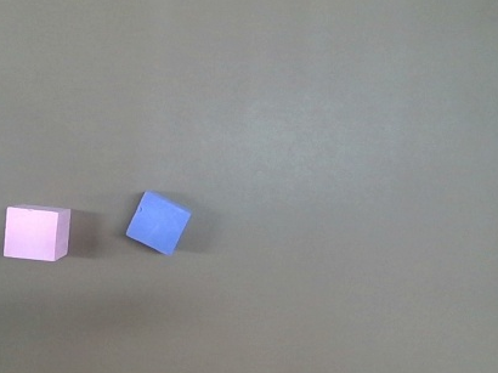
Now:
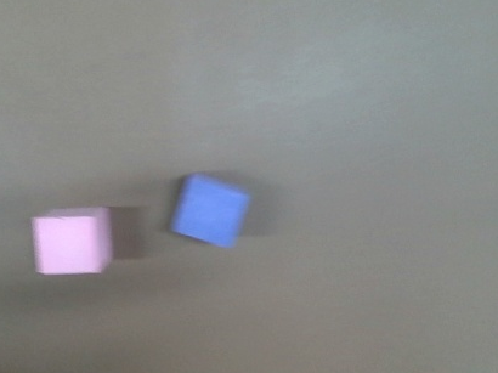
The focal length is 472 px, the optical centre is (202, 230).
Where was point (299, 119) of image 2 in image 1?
[243, 158]
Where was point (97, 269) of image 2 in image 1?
[54, 258]
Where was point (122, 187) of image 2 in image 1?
[86, 194]
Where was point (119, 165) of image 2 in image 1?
[87, 175]
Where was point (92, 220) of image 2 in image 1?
[57, 215]
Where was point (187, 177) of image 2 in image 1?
[144, 193]
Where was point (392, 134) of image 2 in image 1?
[318, 181]
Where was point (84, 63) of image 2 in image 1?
[71, 86]
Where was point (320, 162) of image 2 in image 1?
[257, 196]
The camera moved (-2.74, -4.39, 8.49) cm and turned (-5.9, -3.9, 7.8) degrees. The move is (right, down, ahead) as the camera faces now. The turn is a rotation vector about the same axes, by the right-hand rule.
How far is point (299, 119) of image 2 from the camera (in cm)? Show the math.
Match in image 1: (243, 158)
Lens distortion: small
Corrected for the turn = (243, 158) rotated by (5.9, 3.9, -7.8) degrees = (263, 99)
Disparity in x = 263 - 299 = -36 px
Pixels from centre = 263 - 202 = 61 px
Depth = (focal length * move right - pixels from centre * move ahead) / disparity = (472 * (-2.74) - 61 * 8.49) / (-36) = (-1293.28 - 517.89) / (-36) = -1811.17 / (-36) = 50.3 cm
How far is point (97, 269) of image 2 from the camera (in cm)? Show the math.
Match in image 1: (54, 258)
Lens distortion: small
Corrected for the turn = (54, 258) rotated by (5.9, 3.9, -7.8) degrees = (91, 227)
Disparity in y = 227 - 269 = -42 px
Pixels from centre = 227 - 230 = -3 px
Depth = (focal length * move down - pixels from centre * move ahead) / disparity = (472 * (-4.39) - (-3) * 8.49) / (-42) = (-2072.08 - (-25.47)) / (-42) = -2046.61 / (-42) = 48.7 cm
